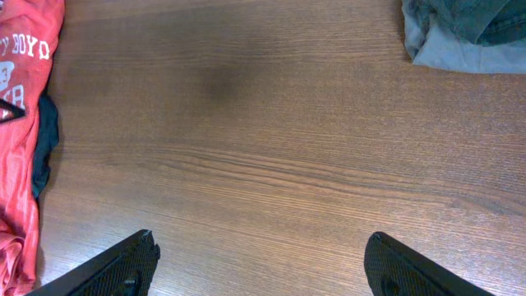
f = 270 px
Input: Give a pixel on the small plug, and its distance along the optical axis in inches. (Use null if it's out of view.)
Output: null
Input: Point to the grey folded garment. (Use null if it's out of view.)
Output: (460, 53)
